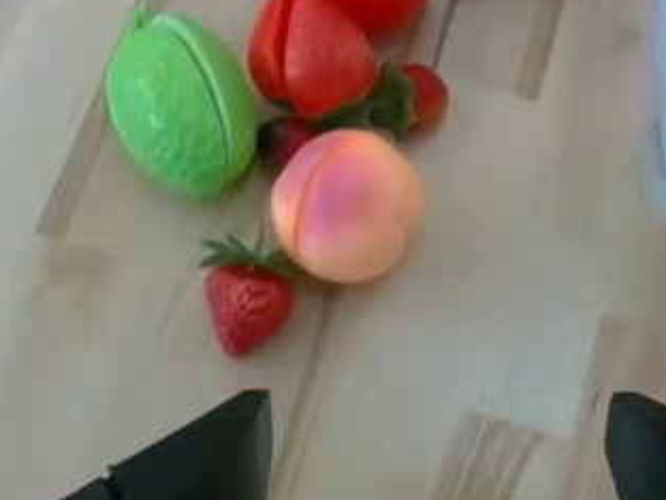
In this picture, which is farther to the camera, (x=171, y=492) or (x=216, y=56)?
(x=216, y=56)

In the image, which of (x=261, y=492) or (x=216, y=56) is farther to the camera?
(x=216, y=56)

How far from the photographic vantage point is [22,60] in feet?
0.996

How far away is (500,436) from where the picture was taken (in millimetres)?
246

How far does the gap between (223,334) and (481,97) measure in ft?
0.466

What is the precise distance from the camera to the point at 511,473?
0.242 meters

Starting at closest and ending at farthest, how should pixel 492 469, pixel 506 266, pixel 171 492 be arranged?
pixel 171 492, pixel 492 469, pixel 506 266

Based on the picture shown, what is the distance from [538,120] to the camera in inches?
11.12

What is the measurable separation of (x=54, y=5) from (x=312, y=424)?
8.27 inches

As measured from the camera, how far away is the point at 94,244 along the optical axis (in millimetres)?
277

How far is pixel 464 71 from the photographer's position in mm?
291

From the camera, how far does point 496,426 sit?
0.811 ft

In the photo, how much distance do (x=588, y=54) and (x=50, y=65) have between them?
0.740 ft

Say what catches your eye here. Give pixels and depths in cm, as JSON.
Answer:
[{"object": "strawberry", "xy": [248, 304], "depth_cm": 24.7}]

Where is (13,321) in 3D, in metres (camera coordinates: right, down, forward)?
(-0.121, 0.028, 0.269)

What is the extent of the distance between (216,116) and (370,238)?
69mm

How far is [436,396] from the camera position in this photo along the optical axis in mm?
252

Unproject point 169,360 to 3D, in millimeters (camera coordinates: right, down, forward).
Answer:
(-61, 42, 261)
